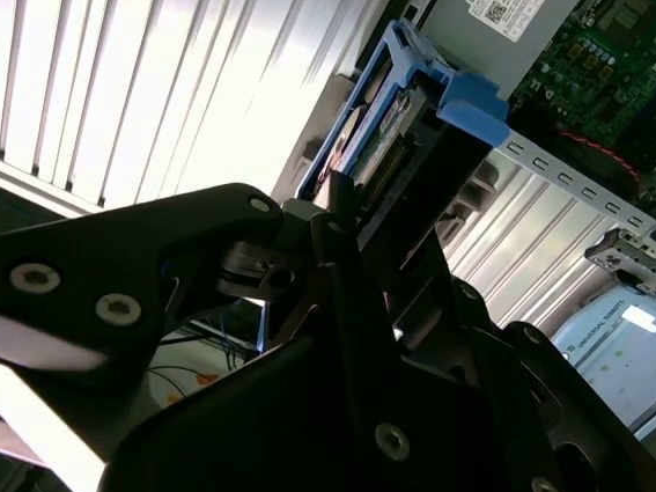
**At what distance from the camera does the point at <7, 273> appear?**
6.8 centimeters.

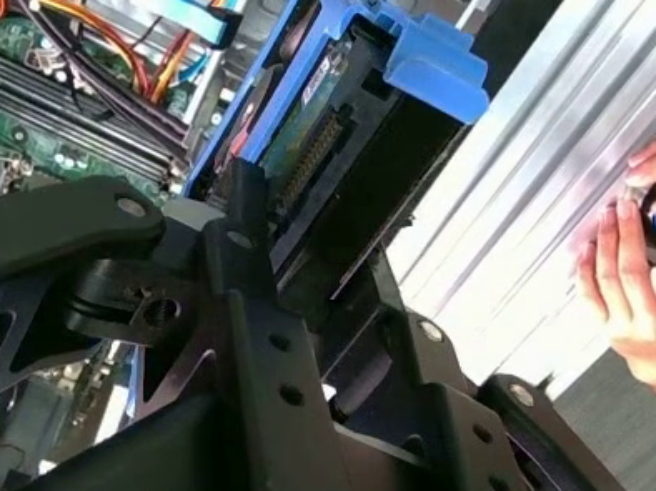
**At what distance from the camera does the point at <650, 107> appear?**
45.5 centimeters.

